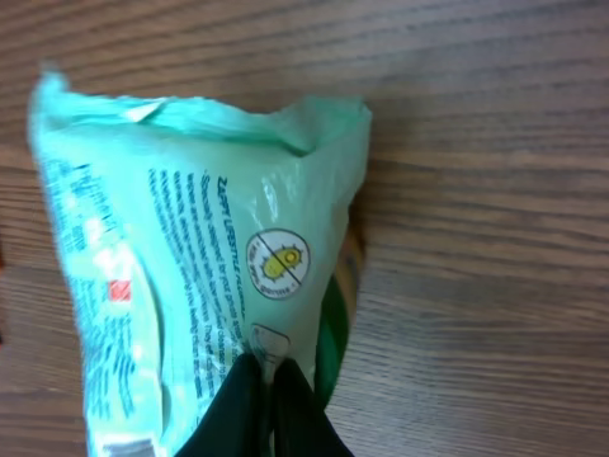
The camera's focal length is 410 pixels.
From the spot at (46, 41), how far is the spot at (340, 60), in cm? 14.9 cm.
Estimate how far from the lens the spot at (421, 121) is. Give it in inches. 6.7 in.
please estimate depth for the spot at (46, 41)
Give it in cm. 19.5 cm.
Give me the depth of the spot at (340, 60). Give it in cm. 17.0 cm.
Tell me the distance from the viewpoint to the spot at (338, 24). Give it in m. 0.167 m.
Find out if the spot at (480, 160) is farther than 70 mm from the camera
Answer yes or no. Yes.
